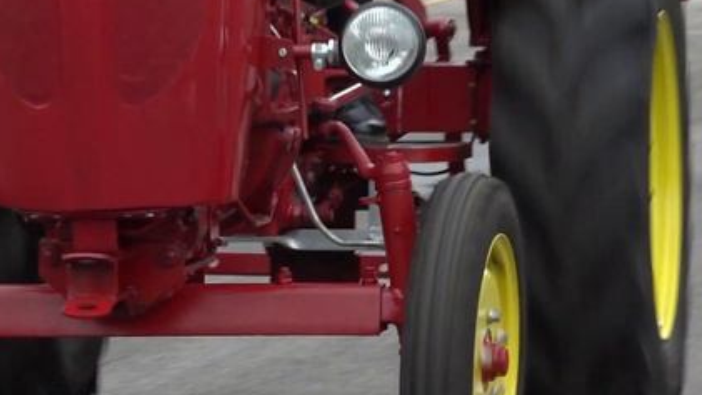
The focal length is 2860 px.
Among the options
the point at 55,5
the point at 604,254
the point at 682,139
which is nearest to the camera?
the point at 55,5

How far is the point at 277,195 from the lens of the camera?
6.34 m

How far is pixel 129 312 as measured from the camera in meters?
5.91

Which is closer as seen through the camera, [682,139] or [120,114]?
[120,114]

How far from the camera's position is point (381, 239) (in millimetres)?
6934

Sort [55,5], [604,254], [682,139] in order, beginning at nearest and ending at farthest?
[55,5], [604,254], [682,139]

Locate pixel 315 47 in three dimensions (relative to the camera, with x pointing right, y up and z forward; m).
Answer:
(-0.07, 0.31, 5.99)

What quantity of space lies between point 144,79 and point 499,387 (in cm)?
112

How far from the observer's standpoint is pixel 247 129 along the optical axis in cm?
584

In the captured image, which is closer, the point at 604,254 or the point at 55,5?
the point at 55,5

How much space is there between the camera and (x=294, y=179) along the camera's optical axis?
6.48 meters

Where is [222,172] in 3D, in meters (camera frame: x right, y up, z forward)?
(-0.25, 0.05, 5.66)

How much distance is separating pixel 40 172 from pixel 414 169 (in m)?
3.73

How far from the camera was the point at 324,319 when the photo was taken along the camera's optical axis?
5885mm

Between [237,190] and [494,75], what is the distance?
1204mm

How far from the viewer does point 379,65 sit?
232 inches

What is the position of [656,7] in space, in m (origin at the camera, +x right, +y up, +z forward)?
(0.74, 0.46, 6.93)

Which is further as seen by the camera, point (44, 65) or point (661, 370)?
point (661, 370)

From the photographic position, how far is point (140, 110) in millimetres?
5566

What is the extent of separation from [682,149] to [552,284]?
1.34m

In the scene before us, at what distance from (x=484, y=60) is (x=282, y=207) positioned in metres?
1.31

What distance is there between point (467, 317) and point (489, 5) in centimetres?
155

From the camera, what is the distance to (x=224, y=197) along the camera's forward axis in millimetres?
5684
